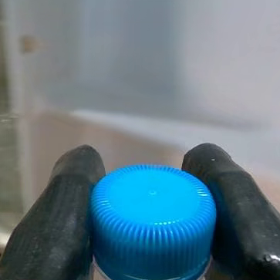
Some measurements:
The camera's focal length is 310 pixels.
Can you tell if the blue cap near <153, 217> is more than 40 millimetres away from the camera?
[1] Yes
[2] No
1
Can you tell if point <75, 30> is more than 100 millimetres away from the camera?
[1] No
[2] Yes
2
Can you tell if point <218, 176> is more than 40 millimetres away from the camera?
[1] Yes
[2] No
1
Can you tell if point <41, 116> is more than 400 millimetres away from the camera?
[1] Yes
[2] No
2
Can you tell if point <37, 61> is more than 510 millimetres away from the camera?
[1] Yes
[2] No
2
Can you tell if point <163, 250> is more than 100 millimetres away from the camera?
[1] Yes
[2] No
2
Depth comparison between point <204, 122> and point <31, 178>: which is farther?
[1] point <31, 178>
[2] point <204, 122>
1
